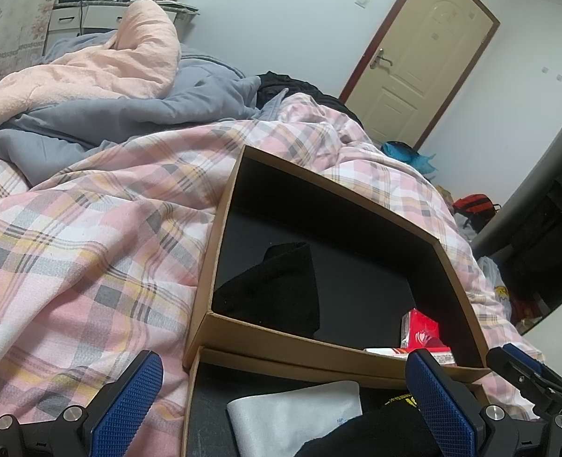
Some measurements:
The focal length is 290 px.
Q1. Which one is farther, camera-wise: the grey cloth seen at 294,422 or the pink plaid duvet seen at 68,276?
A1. The grey cloth

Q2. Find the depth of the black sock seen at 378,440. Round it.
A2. 14 cm

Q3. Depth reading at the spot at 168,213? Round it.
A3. 24 cm

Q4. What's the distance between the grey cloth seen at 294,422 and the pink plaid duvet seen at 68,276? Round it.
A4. 17 cm

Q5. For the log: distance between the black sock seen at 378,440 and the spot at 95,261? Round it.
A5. 21 cm

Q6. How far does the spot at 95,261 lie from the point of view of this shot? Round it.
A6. 15 cm

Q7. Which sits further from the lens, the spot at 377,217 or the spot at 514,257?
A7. The spot at 514,257

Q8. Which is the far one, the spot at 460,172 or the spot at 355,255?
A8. The spot at 460,172

